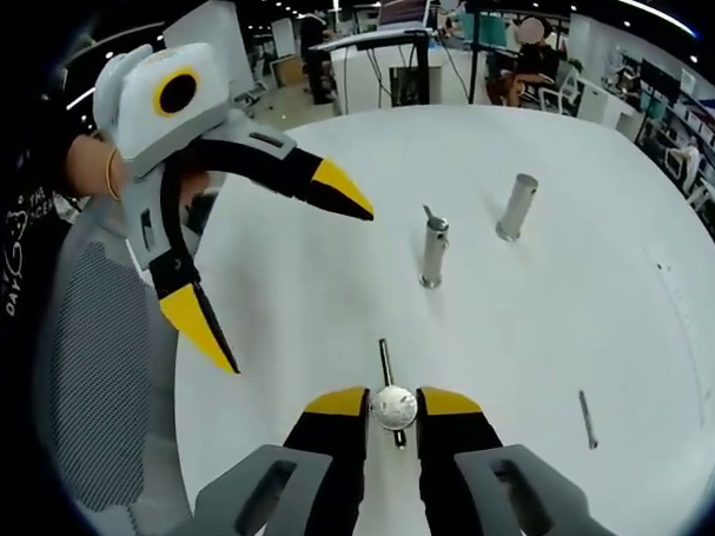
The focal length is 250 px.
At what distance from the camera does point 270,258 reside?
0.233 meters

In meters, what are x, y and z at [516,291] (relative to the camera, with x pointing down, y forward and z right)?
(0.018, 0.172, 0.128)

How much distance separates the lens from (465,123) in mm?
360

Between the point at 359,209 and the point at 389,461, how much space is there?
162 mm

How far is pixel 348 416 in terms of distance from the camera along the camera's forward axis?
8.1 centimetres

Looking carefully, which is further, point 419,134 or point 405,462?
point 419,134

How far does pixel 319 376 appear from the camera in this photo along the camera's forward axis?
16.2 cm

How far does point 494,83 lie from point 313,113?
202.0 cm

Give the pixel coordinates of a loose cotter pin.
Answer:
(588, 419)

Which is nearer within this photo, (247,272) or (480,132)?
(247,272)

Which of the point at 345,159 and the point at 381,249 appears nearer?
the point at 381,249

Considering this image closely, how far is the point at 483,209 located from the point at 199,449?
34.9cm

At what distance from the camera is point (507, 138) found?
32.1cm

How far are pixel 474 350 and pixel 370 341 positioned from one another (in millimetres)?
74

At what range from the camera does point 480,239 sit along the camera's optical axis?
0.681ft

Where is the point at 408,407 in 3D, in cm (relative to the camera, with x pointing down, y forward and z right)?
(5.6, 8.8, 2.0)

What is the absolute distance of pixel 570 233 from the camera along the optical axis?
19.4 centimetres

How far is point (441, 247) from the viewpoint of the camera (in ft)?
0.493
